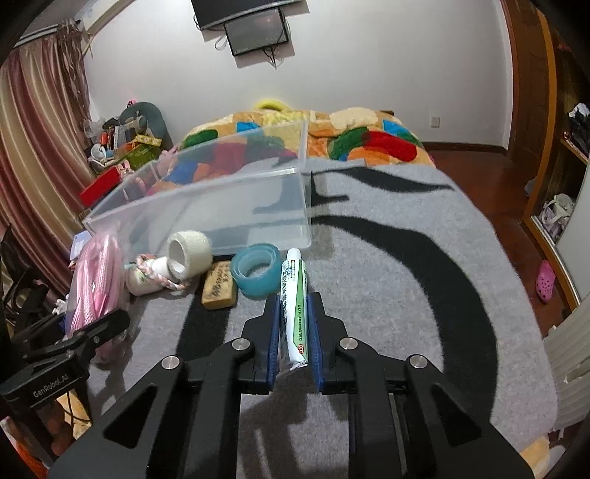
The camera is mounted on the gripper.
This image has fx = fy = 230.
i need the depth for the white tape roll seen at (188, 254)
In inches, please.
6.1 inches.

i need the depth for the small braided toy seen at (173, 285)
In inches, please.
6.6 inches.

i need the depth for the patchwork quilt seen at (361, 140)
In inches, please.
23.4 inches.

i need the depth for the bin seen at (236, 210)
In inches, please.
6.6 inches.

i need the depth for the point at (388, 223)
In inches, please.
7.4 inches.

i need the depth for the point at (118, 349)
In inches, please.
5.5 inches.

